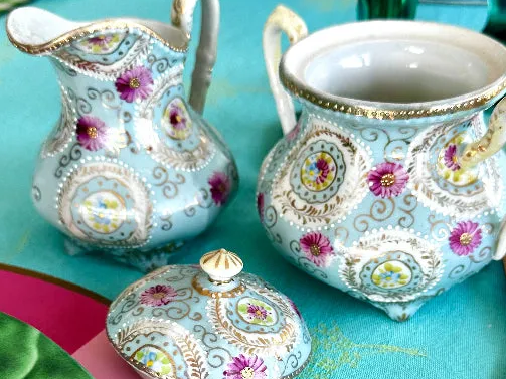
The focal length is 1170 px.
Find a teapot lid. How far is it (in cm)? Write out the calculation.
Pixel: (209, 330)
Opposite edges: (107, 315), (311, 347)
Apparent size = √((311 − 107)² + (347 − 315)²) = 206 px
Actual size ≈ 8.3 cm
Distance = focal length × actual size / apparent size = 1170 × 8.3 / 206 = 47.1 cm
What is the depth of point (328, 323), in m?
0.533
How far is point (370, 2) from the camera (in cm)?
61.9
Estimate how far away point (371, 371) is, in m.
0.505
